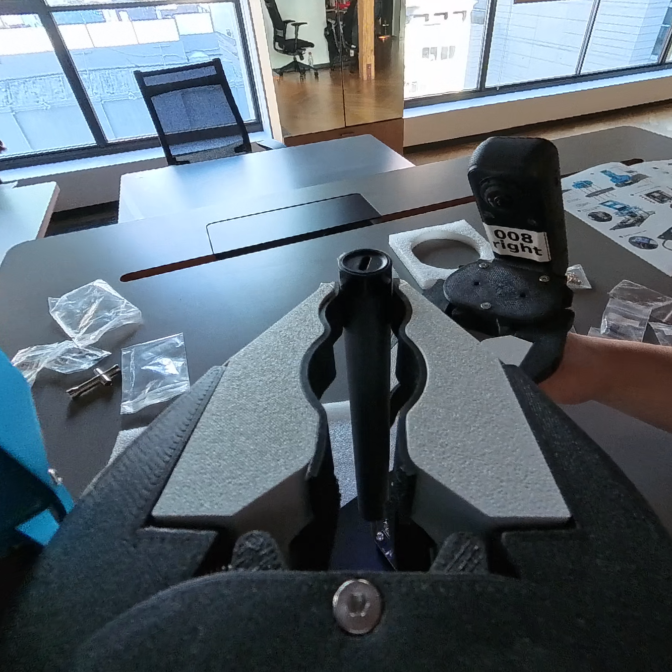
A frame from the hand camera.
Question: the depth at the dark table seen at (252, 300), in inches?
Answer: 19 inches

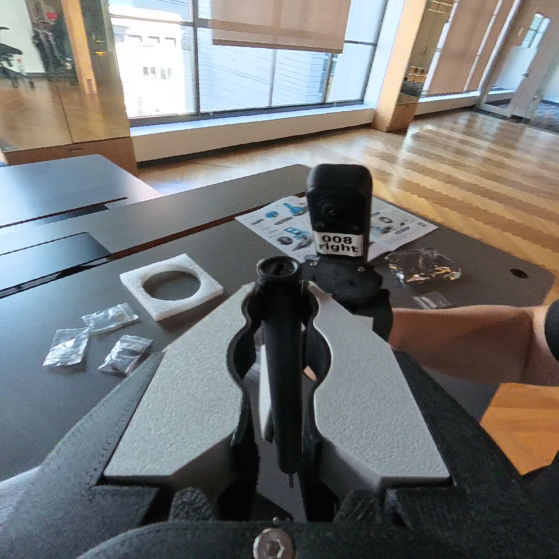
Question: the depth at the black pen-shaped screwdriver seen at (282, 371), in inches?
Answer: 6 inches

